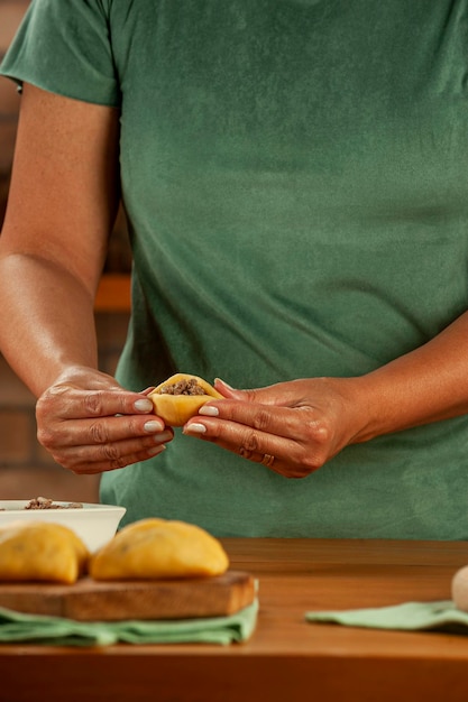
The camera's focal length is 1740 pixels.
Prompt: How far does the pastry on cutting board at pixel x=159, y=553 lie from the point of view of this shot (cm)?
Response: Estimated at 136.7 cm.

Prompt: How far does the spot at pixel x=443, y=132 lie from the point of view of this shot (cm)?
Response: Estimated at 202.1 cm.

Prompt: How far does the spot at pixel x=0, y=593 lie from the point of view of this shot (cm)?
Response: Estimated at 135.7 cm.

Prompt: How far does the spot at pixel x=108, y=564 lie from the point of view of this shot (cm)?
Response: Estimated at 137.2 cm.

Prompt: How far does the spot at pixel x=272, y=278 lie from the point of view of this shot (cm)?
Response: Estimated at 204.3 cm.

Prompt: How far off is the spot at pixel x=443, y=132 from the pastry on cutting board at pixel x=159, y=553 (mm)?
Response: About 831 mm, straight-line.

